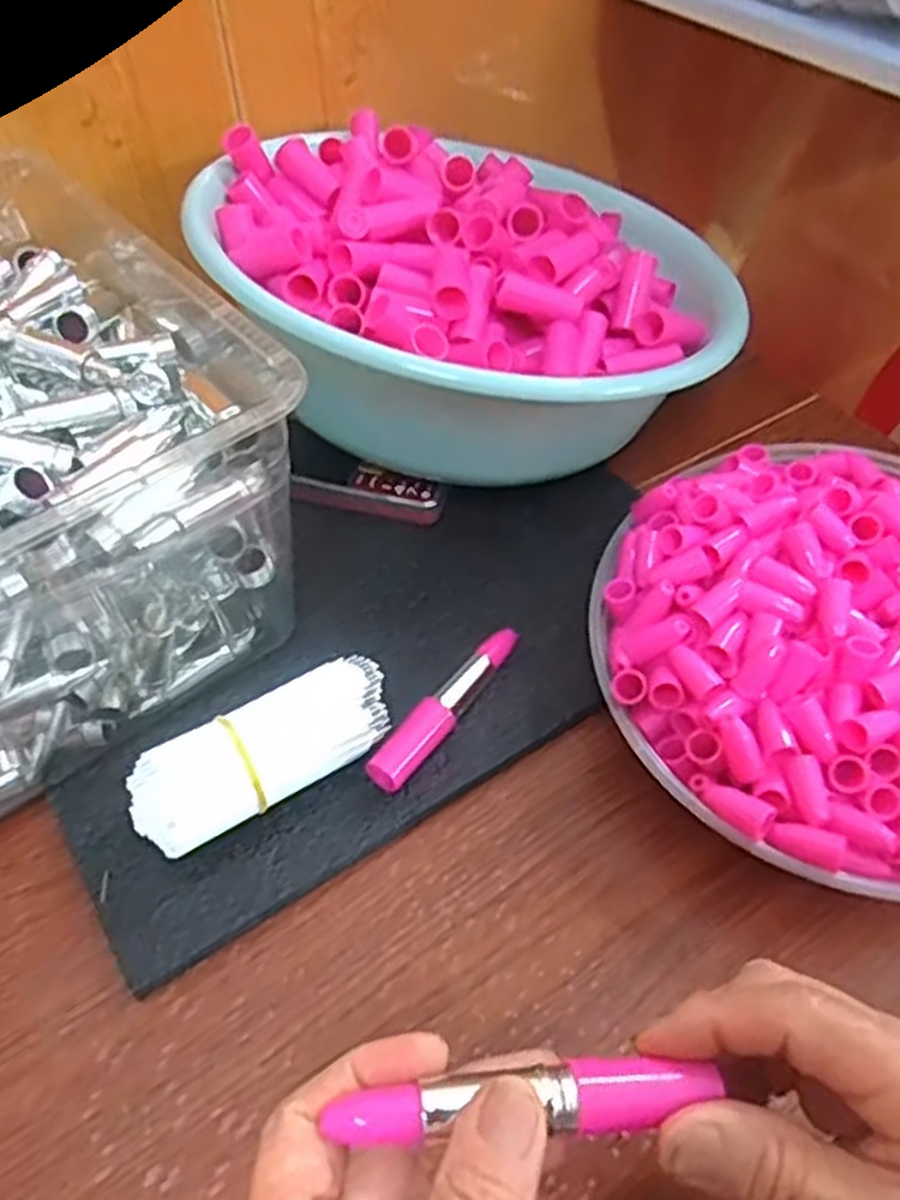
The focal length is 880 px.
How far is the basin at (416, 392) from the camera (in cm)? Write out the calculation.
Endpoints: (208, 278), (739, 281)
Actual size ≈ 30.8 cm
Apparent size = sqrt((739 - 208)^2 + (281 - 278)^2) = 531 px
Depth = focal length * actual size / apparent size = 880 * 30.8 / 531 = 51.0 cm
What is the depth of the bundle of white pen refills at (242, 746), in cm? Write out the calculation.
Endpoints: (130, 820), (383, 680)
Actual size ≈ 12.1 cm
Apparent size = sqrt((383 - 130)^2 + (820 - 680)^2) = 289 px
Depth = focal length * actual size / apparent size = 880 * 12.1 / 289 = 36.8 cm
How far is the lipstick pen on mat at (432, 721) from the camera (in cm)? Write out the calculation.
Endpoints: (514, 630), (374, 785)
Actual size ≈ 9.5 cm
Apparent size = sqrt((514 - 374)^2 + (785 - 630)^2) = 209 px
Depth = focal length * actual size / apparent size = 880 * 9.5 / 209 = 40.0 cm
